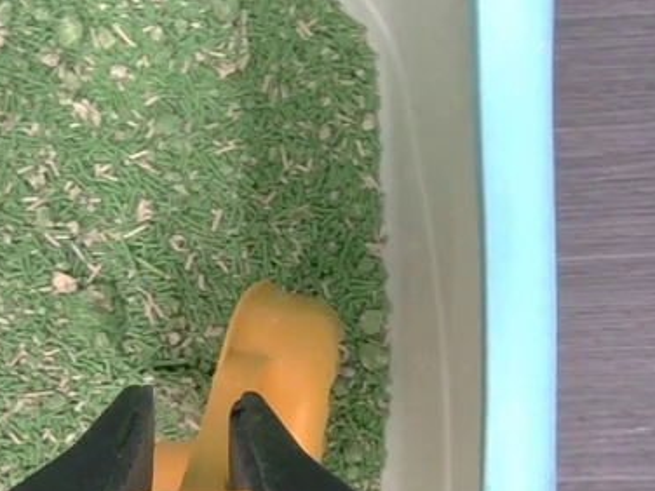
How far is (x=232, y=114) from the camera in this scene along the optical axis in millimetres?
296

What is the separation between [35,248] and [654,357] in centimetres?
24.9

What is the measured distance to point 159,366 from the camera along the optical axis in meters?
0.280

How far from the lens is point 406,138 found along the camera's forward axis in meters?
0.301

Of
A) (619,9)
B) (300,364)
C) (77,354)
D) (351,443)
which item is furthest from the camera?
(619,9)

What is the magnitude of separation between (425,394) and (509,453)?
13.1cm

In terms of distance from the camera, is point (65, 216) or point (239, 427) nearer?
point (239, 427)

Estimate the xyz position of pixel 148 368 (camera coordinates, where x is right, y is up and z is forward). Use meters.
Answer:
(-0.068, -0.047, 0.279)

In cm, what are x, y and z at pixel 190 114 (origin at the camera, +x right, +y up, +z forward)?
(-5.4, 5.1, 29.3)

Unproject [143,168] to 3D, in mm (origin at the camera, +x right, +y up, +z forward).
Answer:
(-71, 30, 289)

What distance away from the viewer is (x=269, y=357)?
185mm

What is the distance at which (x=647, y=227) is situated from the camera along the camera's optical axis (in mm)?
327

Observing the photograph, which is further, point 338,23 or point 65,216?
point 338,23

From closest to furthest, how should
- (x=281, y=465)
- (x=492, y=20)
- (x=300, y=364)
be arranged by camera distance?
1. (x=281, y=465)
2. (x=492, y=20)
3. (x=300, y=364)

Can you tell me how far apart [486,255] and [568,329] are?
179mm

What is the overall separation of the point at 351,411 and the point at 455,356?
0.052 m

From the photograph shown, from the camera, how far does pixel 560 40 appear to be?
0.327 m

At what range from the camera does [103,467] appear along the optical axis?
0.317ft

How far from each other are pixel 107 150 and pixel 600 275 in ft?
0.664

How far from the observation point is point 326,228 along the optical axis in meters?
0.300

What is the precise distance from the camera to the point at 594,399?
1.047 ft

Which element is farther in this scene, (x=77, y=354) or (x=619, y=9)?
(x=619, y=9)

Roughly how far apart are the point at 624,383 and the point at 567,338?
0.098 feet
